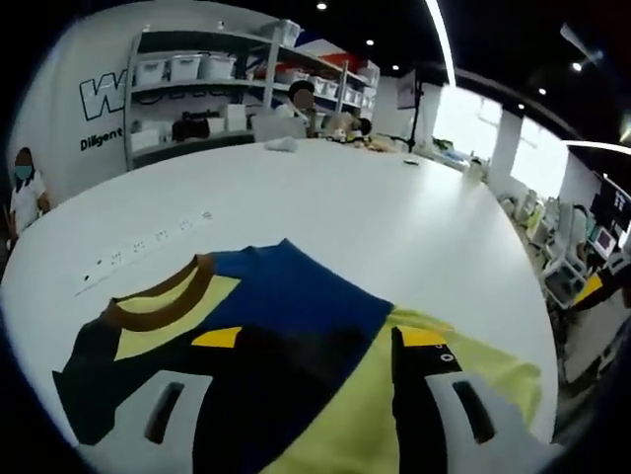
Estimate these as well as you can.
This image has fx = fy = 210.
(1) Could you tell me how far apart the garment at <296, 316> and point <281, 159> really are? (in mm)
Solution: About 596 mm apart.
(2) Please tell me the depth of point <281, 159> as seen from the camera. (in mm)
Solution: About 658 mm.
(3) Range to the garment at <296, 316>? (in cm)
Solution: I'd estimate 17.1 cm.
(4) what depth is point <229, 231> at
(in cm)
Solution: Close to 27.3 cm.
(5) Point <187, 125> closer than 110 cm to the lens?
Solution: no
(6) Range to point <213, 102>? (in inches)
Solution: 75.5 in from the camera.
